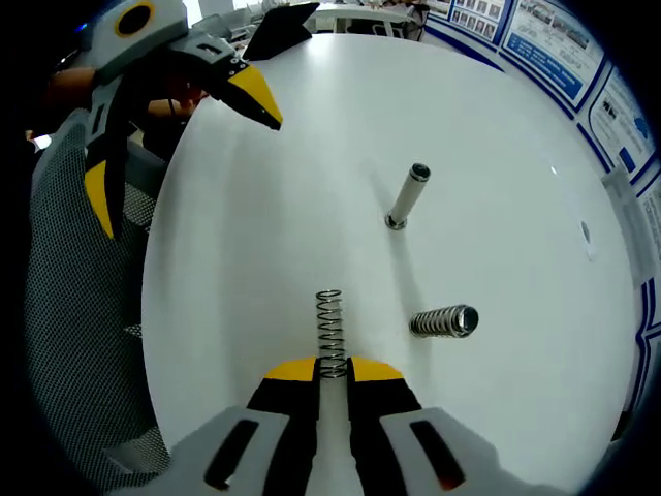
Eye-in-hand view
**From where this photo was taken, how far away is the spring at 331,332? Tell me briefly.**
The estimated depth of the spring at 331,332 from the camera is 5 inches.

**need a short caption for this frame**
Gripper at a spring on a white table

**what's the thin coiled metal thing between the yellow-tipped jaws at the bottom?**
a metal spring

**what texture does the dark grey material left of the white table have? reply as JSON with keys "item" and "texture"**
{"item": "dark grey material left of the table", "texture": "mesh"}

